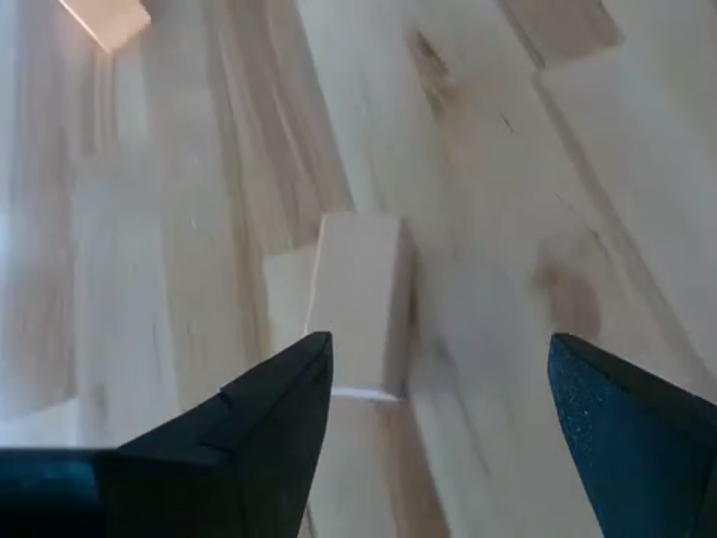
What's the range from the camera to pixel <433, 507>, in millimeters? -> 158 mm
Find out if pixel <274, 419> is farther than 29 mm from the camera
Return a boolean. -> true
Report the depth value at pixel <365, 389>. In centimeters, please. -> 14.8 cm
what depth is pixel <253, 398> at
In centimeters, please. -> 7.4 cm
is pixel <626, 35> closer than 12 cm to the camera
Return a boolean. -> false
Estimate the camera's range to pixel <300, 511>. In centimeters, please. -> 8.5 cm
